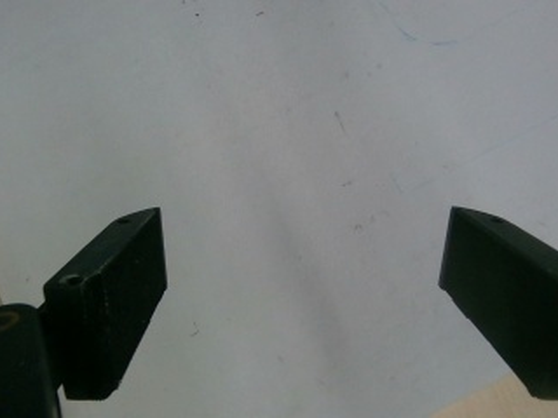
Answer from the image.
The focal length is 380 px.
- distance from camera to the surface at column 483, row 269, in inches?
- I'd say 3.4 in.
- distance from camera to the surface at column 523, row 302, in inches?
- I'd say 3.0 in.
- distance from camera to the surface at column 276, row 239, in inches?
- I'd say 9.1 in.
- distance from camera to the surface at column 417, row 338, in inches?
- I'd say 8.9 in.
